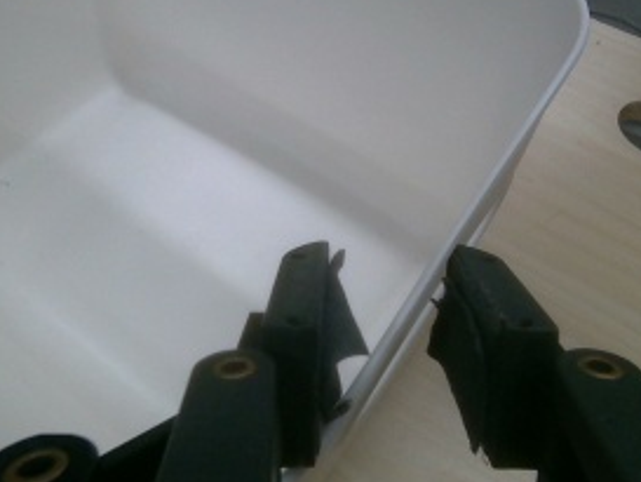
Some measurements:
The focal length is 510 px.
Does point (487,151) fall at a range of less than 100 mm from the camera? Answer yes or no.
No
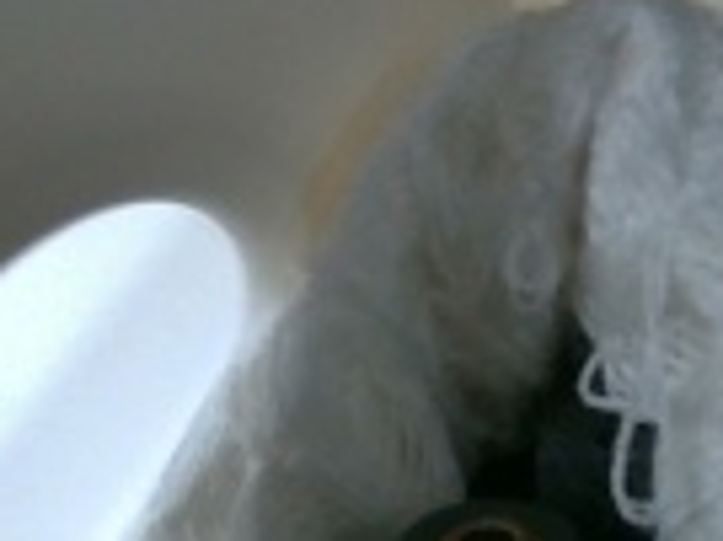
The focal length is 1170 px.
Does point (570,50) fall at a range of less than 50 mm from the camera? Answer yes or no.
No
